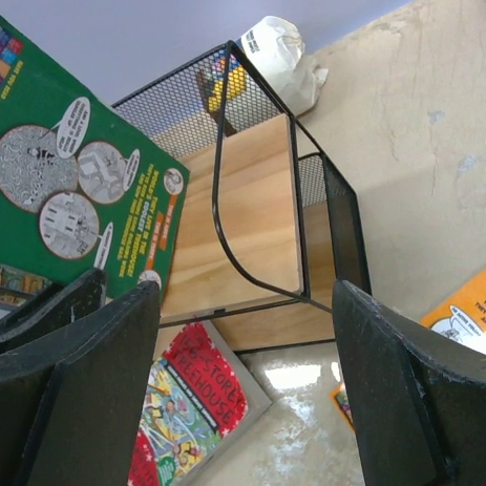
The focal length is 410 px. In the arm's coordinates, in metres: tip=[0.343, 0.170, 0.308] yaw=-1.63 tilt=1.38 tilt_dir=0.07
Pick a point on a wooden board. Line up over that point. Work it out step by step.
Wooden board: at (256, 203)
Where the gripper would land: (428, 383)
Gap right in the picture ≈ -0.066 m
Gap up in the picture ≈ 0.117 m
Picture right, in the arm's axes = (cos(yaw), sin(yaw)) = (cos(-1.63), sin(-1.63)) = (-0.059, -0.998)
Picture up, in the arm's axes = (-sin(yaw), cos(yaw)) = (0.998, -0.059)
Move = gap right × picture right + gap up × picture up = -0.066 × (-0.059, -0.998) + 0.117 × (0.998, -0.059) = (0.121, 0.059) m
New position = tip + move = (0.343, 0.170) + (0.121, 0.059) = (0.464, 0.229) m
Length of the move = √(0.121² + 0.059²) = 0.135 m
Already lined up (within 0.02 m)? 0.135 ≥ 0.02, so no
